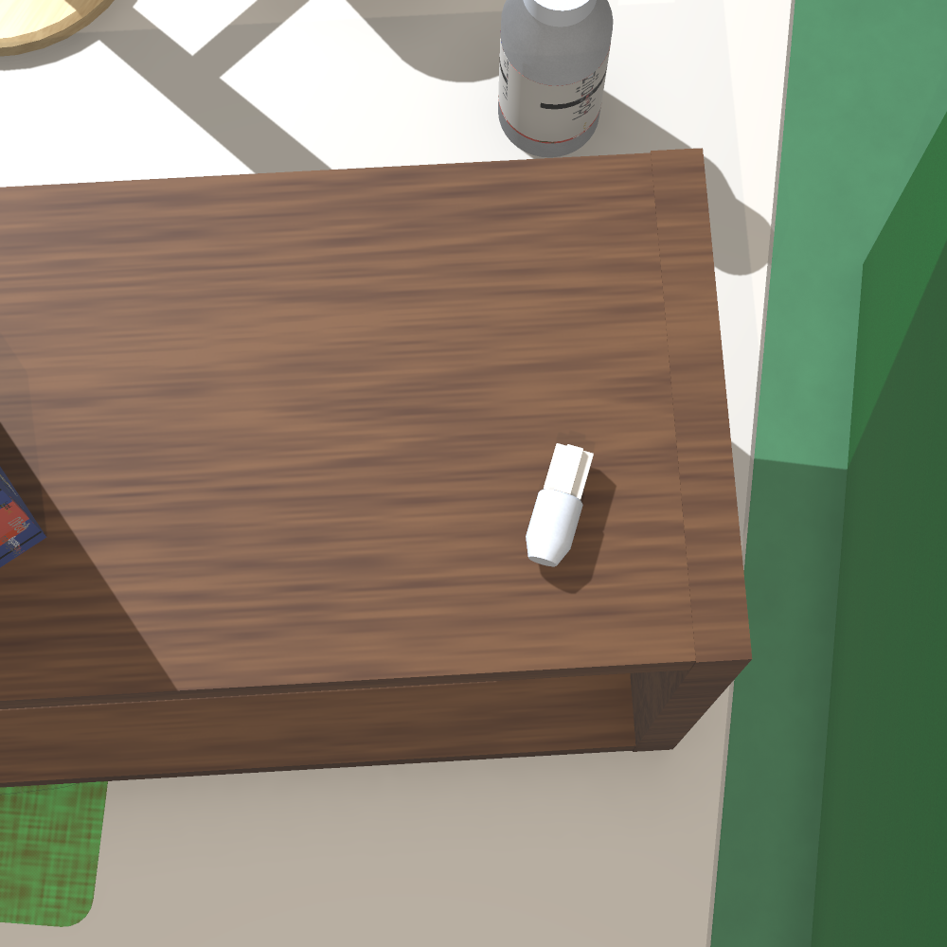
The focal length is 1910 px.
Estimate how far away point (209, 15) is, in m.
0.873
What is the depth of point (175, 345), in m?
0.592
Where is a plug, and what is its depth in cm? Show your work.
Location: (558, 506)
Opposite edges: (541, 564), (576, 446)
Span in pixels = √((576 − 541)² + (564 − 446)²) = 123 px
True span ≈ 3.7 cm
Depth = focal length × true span ÷ span in pixels = 1910 × 3.7 ÷ 123 = 57.5 cm
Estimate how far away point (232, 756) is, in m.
0.769
